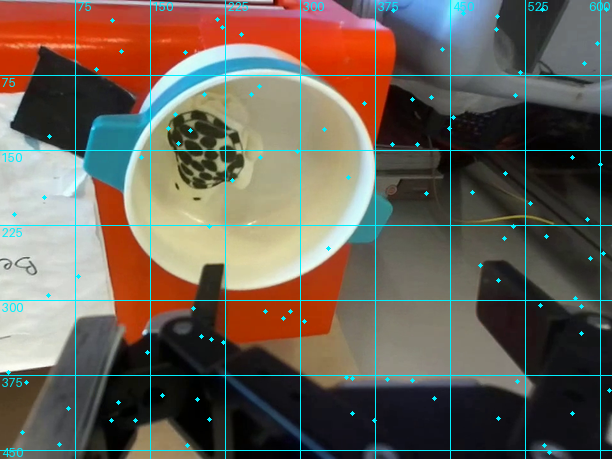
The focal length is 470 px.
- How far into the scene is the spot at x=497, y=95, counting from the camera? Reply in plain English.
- I'd say 49.2cm.
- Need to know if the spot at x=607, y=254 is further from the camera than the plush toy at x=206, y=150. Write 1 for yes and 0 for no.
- 1
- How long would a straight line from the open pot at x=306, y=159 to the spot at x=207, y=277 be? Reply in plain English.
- approx 14.7cm
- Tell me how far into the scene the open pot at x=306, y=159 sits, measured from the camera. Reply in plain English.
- The depth is 27.0cm.
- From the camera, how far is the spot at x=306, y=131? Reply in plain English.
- Close to 25.9cm.
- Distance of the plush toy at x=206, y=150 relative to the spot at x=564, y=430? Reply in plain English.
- They're about 19.4cm apart.
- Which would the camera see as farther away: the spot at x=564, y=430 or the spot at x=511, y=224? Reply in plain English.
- The spot at x=511, y=224, I'd say.
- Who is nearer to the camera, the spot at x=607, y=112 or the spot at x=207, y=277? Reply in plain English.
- Looks like the spot at x=207, y=277.
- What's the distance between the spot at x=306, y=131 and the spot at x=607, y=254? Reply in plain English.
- Around 92.2cm, point to point.
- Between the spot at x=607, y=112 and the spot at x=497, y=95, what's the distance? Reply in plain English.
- The distance is about 14.8cm.
